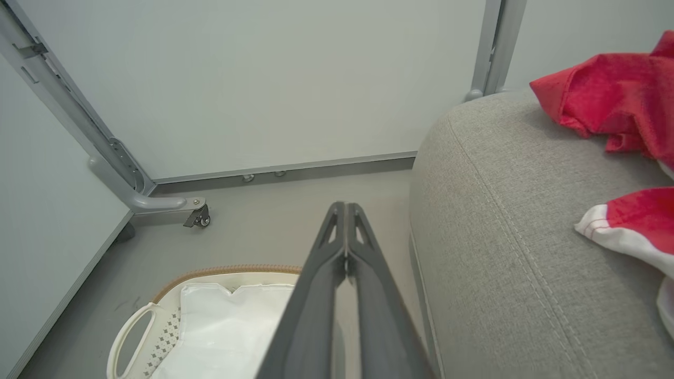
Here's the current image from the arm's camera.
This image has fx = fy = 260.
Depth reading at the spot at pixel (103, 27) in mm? 521
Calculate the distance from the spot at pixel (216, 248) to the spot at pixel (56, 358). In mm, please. 394
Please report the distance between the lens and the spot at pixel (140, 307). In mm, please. 574
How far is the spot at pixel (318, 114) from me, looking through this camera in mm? 658
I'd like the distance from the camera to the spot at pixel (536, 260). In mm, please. 190
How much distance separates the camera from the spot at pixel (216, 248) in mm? 668
